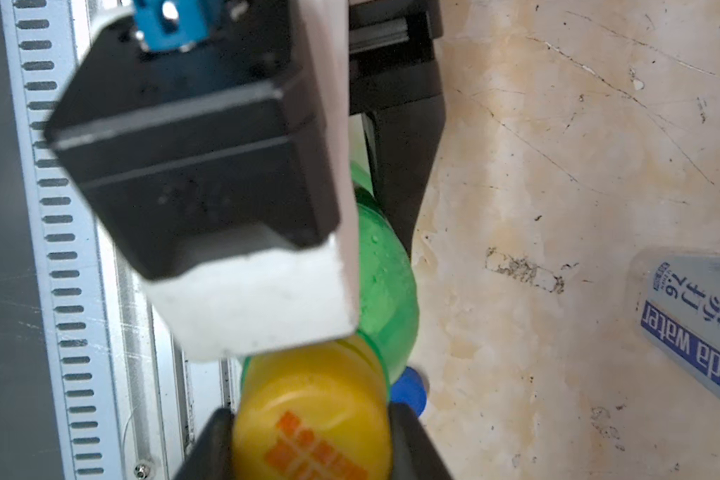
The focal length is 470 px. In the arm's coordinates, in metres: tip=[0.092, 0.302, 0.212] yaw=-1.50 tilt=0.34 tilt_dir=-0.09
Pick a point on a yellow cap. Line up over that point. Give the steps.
Yellow cap: at (310, 460)
Going straight down, the gripper lands at: (316, 440)
Error right in the picture ≈ -0.002 m
Error up in the picture ≈ 0.005 m (as if seen from straight overhead; perspective puts the point's pixel below the landing spot)
Picture right, in the arm's axes = (cos(yaw), sin(yaw)) = (cos(-1.50), sin(-1.50)) = (0.071, -0.997)
Picture up, in the arm's axes = (-sin(yaw), cos(yaw)) = (0.997, 0.071)
Move = error right · picture right + error up · picture up = -0.002 · (0.071, -0.997) + 0.005 · (0.997, 0.071) = (0.005, 0.002) m
Target = tip + move = (0.092, 0.302) + (0.005, 0.002) = (0.097, 0.304) m
Distance to move = √(0.005² + 0.002²) = 0.005 m
Already lined up (within 0.02 m)? 0.005 < 0.02, so yes
